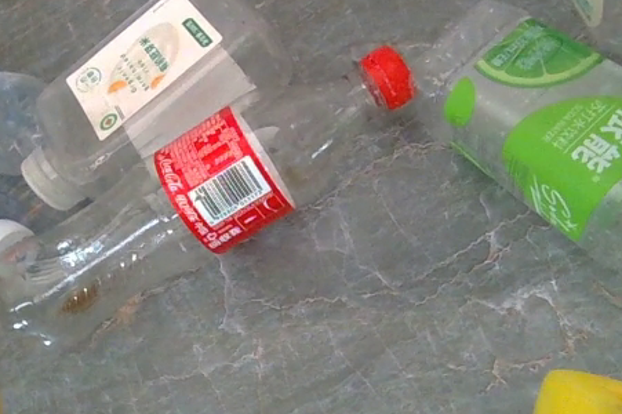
With scissors working up from the picture's bottom, which of the white-labelled bottle at (156, 60) or the red-labelled bottle at (218, 191) do they reach first?
The red-labelled bottle

Should the camera pan left to bring the white-labelled bottle at (156, 60) to the centre of the shot?
Yes

